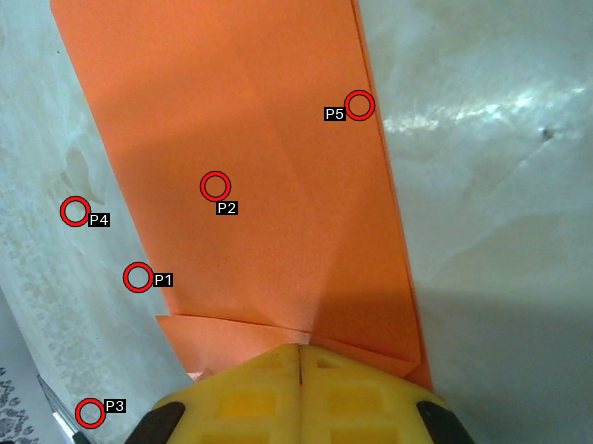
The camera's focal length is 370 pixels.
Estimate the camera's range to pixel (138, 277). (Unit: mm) The camera is 153 millimeters from pixel (138, 277).
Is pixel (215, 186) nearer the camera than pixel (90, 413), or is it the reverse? It's pixel (215, 186).
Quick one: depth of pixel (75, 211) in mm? 181 millimeters.
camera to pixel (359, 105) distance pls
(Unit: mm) Close to 60 millimeters.
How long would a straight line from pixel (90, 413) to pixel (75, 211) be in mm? Roughly 296 millimeters.
